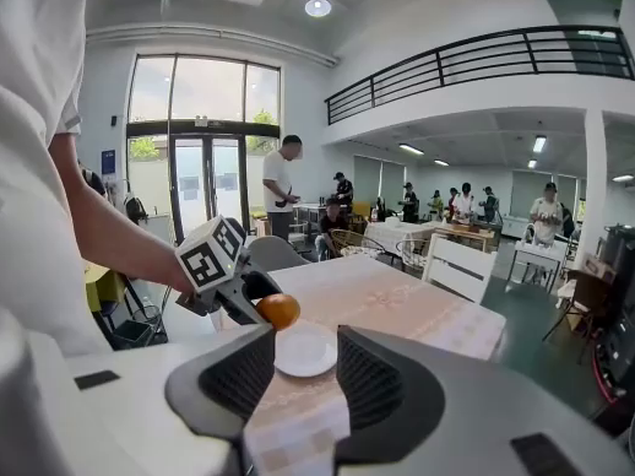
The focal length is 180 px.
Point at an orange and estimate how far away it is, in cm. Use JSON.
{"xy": [281, 310], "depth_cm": 28.0}
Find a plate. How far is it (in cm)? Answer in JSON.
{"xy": [305, 356], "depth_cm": 34.4}
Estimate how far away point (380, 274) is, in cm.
72.7
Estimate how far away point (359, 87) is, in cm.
351.3
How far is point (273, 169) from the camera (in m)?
1.746
